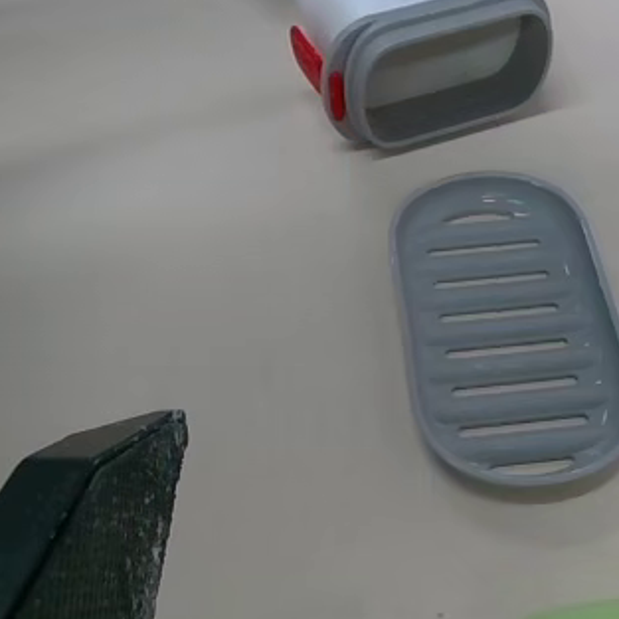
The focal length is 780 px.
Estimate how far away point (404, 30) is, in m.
0.234
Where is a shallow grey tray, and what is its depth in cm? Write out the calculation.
Location: (517, 353)
Edges: (406, 346), (614, 312)
Apparent size = sqrt((614 - 406)**2 + (346 - 312)**2) = 211 px
Real size ~ 5.9 cm
Depth = focal length * real size / apparent size = 780 * 5.9 / 211 = 21.8 cm
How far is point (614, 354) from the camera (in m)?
0.207
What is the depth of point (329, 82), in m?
0.243
